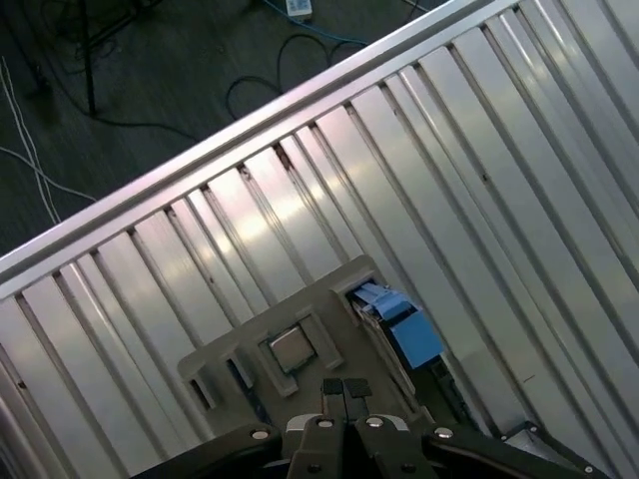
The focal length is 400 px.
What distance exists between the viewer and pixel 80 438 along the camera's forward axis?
364mm

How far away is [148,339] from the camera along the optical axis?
14.70 inches

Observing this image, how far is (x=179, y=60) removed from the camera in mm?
1214

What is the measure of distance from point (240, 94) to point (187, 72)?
0.176 m

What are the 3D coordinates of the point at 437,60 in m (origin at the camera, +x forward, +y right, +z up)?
(0.391, 0.120, 0.183)

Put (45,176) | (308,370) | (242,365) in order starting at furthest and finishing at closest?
(45,176), (308,370), (242,365)

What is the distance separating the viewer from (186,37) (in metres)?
1.216

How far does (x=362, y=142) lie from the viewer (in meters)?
0.385

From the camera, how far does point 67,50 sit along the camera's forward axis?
119.9 centimetres

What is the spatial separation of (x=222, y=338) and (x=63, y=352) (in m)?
0.151

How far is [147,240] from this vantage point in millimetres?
374

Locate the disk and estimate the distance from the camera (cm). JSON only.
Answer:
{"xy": [399, 334], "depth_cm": 21.8}

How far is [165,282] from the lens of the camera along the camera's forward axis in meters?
0.376

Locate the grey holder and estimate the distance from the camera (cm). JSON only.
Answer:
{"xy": [325, 304], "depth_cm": 36.8}

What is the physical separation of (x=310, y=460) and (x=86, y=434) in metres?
0.369

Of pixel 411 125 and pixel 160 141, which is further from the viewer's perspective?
pixel 160 141

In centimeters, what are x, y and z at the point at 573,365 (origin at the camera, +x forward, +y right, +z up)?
(38.5, 25.2, -12.0)

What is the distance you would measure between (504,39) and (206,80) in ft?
3.354

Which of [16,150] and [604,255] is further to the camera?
[16,150]
